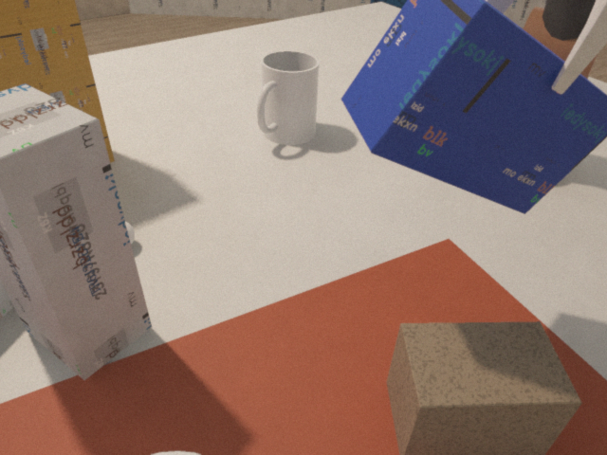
(1) quick q: pixel (169, 76) farther from cam than pixel (395, 309)?
a: Yes b: No
Solution: a
(2) Please estimate how far the mug seen at (288, 97) lies from the box seen at (476, 103).
a: 10 inches b: 15 inches c: 7 inches
Solution: b
(3) Camera-to-mug seen at (288, 97) range?
a: 16 inches b: 25 inches c: 11 inches
Solution: b
(4) Please determine how far apart pixel (300, 309) and pixel (169, 76) are.
a: 22 inches b: 47 inches c: 100 inches d: 10 inches
Solution: a
(5) what depth is pixel (300, 309) at
a: 77 inches b: 37 inches c: 18 inches
Solution: c
(6) Which is farther from the spot the photo was taken from, pixel (174, 364) or the box seen at (476, 103)?
a: the box seen at (476, 103) b: pixel (174, 364)
Solution: b
(7) Which is nearest the camera out of pixel (542, 391) and pixel (301, 19)?
a: pixel (542, 391) b: pixel (301, 19)
Solution: a
(8) What is the depth value of pixel (337, 445)?
a: 14 inches b: 26 inches
Solution: a
